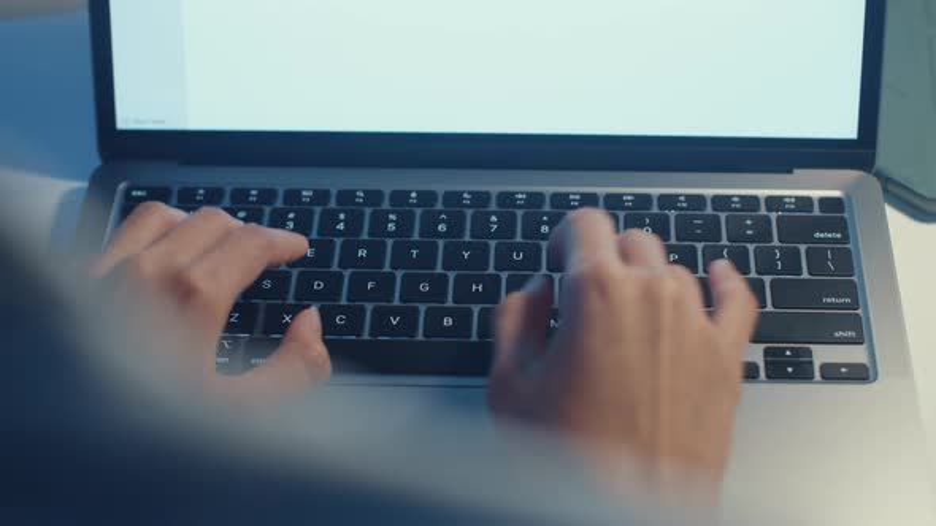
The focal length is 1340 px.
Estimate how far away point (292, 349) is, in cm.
46.8
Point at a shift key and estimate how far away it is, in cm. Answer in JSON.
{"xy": [809, 328], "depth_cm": 47.5}
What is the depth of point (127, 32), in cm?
50.8
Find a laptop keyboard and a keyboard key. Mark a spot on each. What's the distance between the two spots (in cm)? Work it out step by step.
Laptop keyboard: at (498, 244), depth ~ 49.9 cm
Keyboard key: at (411, 357), depth ~ 47.3 cm
Gap in the image plane ~ 5.1 cm
Depth gap = 49.9 - 47.3 = 2.6 cm
Total distance = sqrt(gap in the image plane**2 + depth gap**2) = sqrt(5.1**2 + 2.6**2) = 5.7 cm
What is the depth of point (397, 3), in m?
0.50
